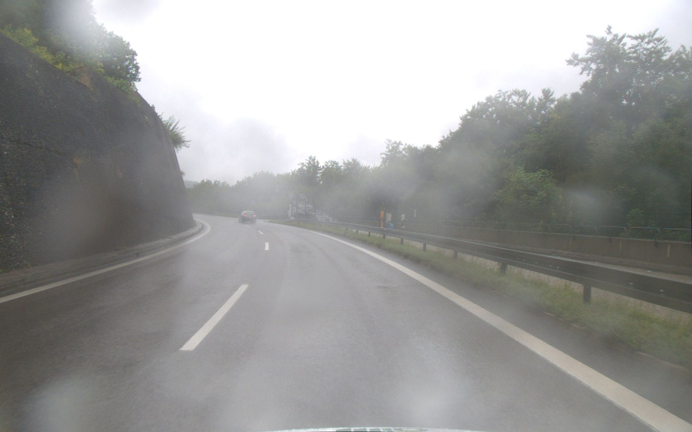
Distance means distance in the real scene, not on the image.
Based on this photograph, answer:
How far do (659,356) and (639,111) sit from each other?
43.7m

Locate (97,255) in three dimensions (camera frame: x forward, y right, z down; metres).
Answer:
(19.04, -8.31, 1.33)

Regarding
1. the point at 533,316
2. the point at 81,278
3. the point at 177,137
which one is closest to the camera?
the point at 533,316

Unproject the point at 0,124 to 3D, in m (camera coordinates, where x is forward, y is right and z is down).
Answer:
(14.86, -8.97, -2.16)

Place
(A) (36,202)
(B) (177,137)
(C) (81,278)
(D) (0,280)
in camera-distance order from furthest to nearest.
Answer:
1. (B) (177,137)
2. (A) (36,202)
3. (C) (81,278)
4. (D) (0,280)

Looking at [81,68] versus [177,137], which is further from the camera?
[177,137]

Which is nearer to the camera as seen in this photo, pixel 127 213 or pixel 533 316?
pixel 533 316

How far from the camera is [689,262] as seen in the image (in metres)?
18.0

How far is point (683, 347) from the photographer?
19.1 ft

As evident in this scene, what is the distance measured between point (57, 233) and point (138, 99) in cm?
1960

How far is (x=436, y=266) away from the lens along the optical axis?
16111 mm

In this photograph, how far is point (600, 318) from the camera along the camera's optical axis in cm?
738

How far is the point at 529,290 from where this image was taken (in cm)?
993

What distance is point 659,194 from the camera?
29.6 meters

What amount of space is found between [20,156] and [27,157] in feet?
2.90

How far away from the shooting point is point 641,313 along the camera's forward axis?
7.63 m

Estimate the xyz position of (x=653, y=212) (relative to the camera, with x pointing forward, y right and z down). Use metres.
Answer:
(30.79, 15.95, 0.00)

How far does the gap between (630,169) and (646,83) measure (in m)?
11.7

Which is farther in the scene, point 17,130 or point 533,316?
point 17,130

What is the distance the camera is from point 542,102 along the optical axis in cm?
6205

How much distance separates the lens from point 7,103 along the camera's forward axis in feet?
50.7

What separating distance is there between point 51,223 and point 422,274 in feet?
33.4

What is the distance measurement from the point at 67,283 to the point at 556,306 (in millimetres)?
10014
